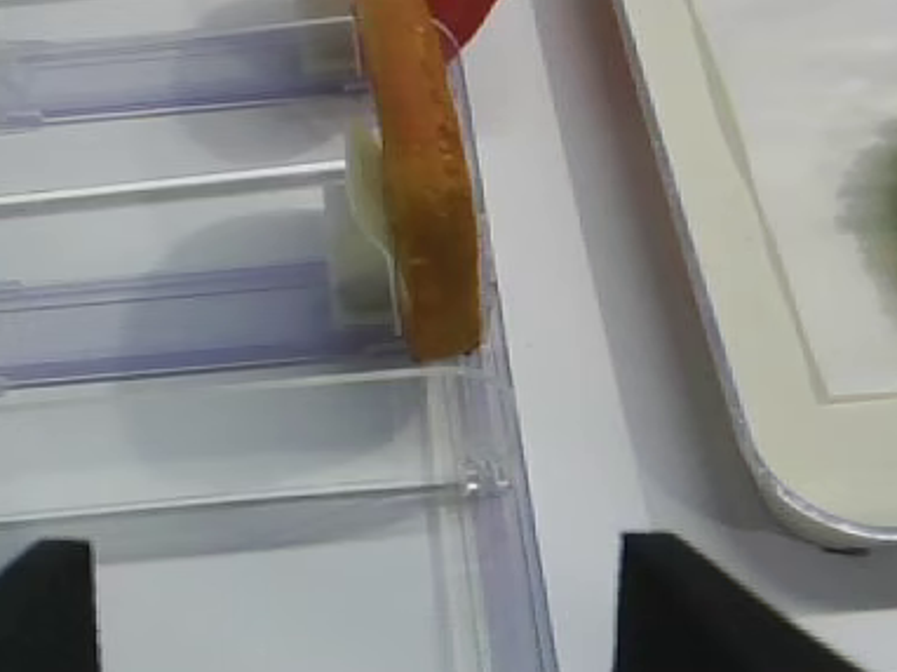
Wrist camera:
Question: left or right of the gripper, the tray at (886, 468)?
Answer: right

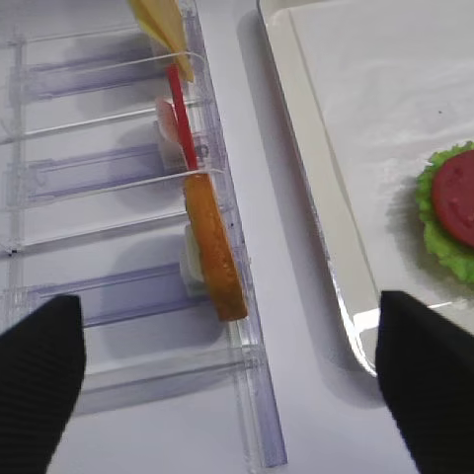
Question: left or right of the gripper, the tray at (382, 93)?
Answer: right

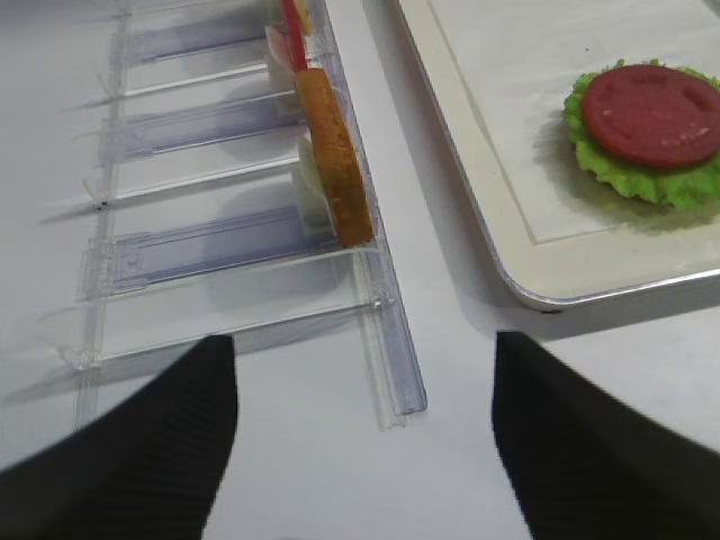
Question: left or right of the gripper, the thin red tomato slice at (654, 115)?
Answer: right

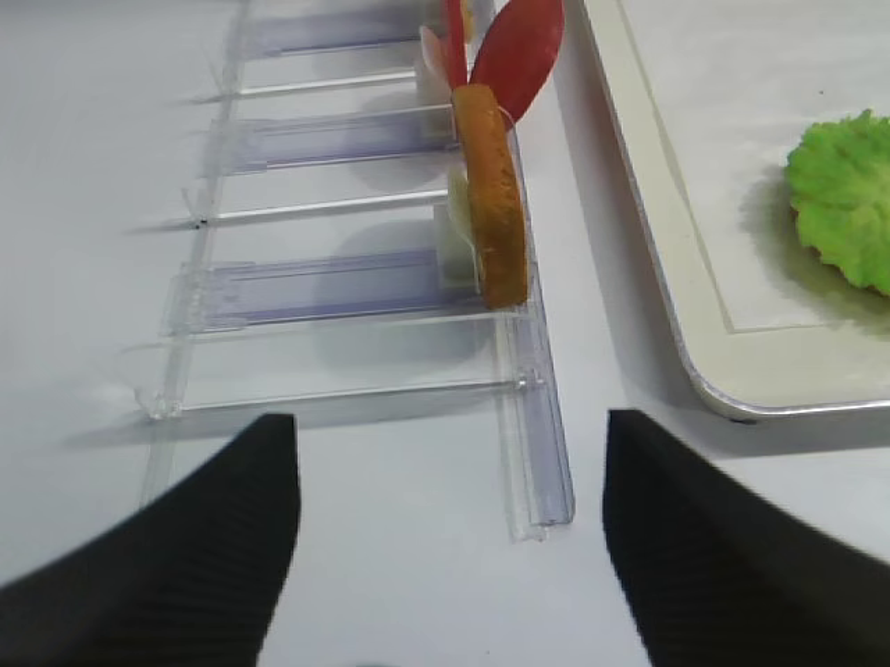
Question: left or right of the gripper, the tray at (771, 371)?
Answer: right

